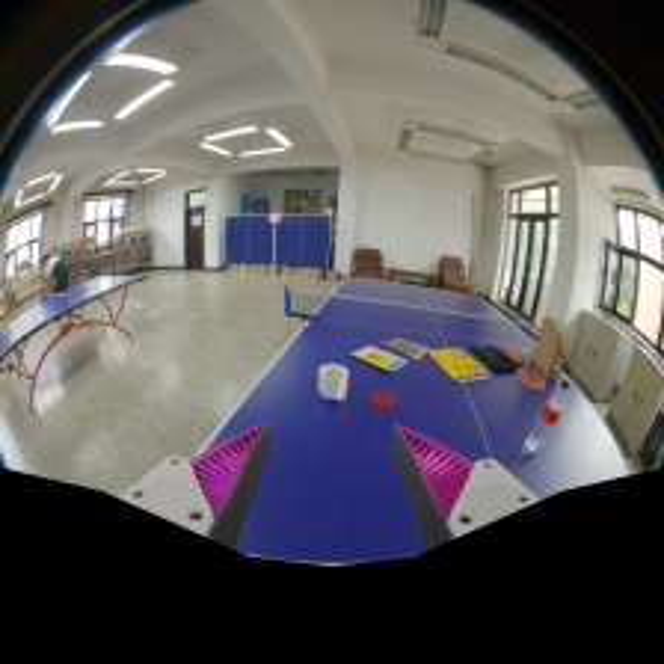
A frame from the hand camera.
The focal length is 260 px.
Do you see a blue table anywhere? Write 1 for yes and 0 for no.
1
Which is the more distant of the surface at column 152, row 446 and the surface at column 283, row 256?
surface at column 283, row 256
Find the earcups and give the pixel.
not in frame
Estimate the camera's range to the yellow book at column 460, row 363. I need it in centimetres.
101
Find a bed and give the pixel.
not in this picture
